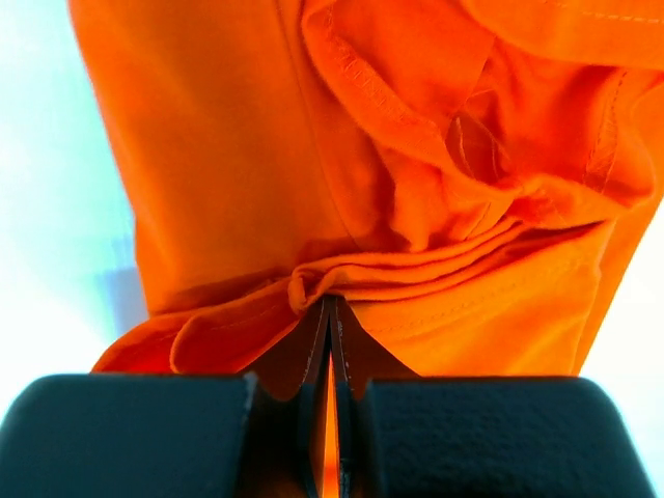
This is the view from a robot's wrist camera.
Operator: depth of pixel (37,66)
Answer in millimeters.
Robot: 117
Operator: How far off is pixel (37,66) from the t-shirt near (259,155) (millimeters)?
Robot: 66
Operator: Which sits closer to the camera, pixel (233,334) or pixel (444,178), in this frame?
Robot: pixel (444,178)
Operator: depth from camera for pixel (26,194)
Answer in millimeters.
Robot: 137
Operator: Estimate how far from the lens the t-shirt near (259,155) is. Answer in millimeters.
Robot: 121
